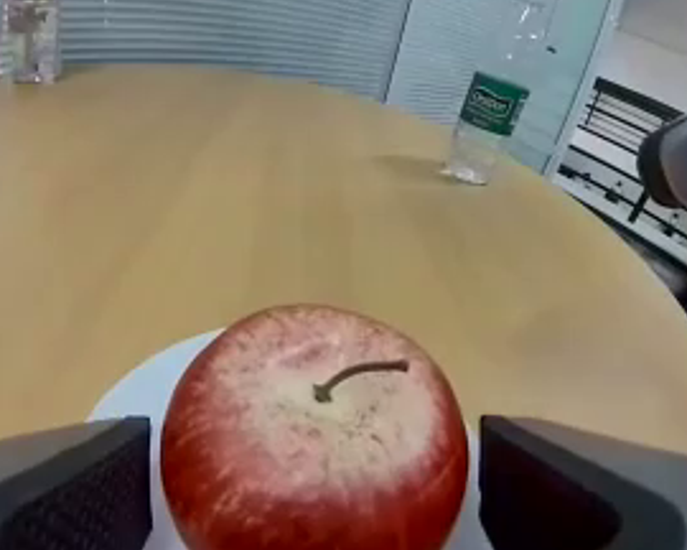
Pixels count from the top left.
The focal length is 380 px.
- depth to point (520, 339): 21.3 cm
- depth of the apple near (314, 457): 6.0 cm
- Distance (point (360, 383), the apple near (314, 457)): 1.7 cm
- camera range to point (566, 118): 255.5 cm
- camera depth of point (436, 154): 47.4 cm
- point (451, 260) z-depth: 26.5 cm
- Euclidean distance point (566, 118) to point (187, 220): 314.3 cm
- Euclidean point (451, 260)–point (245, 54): 85.7 cm
